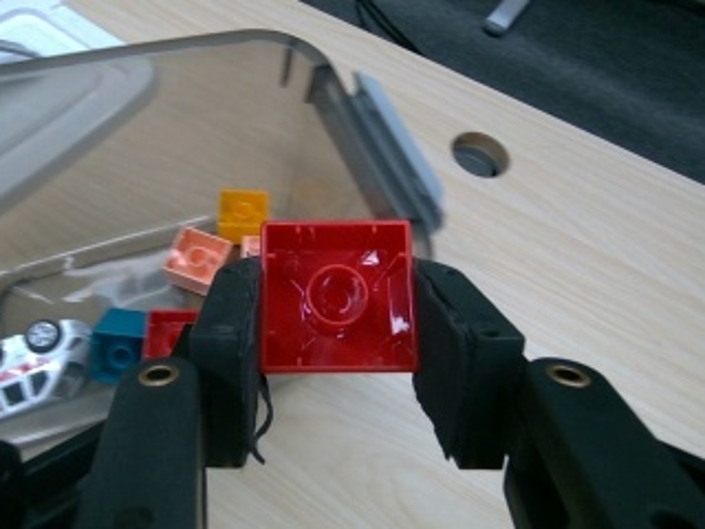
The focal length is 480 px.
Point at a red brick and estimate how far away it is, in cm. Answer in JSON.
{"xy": [335, 298], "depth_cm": 10.0}
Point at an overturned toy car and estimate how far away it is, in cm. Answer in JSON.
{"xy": [16, 360], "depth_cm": 23.1}
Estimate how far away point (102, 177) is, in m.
0.280
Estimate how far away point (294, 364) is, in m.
0.096
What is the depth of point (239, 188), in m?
0.324
